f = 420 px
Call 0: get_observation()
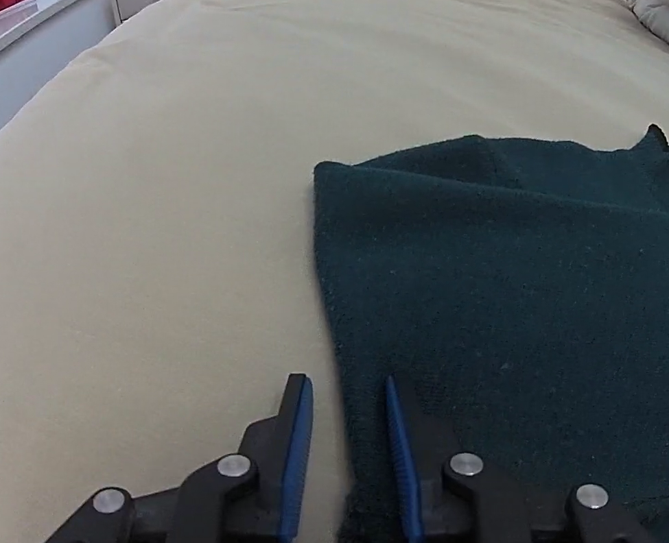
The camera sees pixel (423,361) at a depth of 121 mm.
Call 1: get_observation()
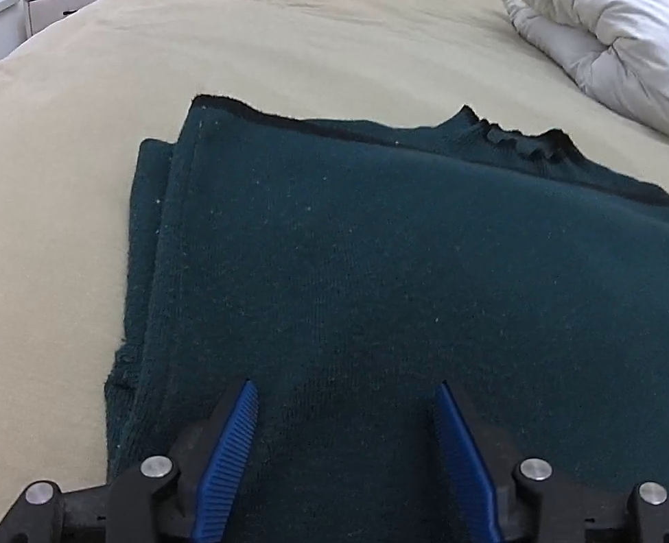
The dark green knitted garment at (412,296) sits 156 mm from the camera.
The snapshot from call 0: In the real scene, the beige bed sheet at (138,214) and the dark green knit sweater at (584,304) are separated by 183 mm, point to point.
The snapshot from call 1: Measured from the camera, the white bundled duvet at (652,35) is 375 mm away.
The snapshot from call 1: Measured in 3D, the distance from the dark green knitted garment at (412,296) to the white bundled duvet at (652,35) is 558 mm.
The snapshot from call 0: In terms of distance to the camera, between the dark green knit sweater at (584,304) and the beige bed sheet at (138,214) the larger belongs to the beige bed sheet.
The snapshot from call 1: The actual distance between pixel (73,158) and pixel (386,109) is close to 224 mm.
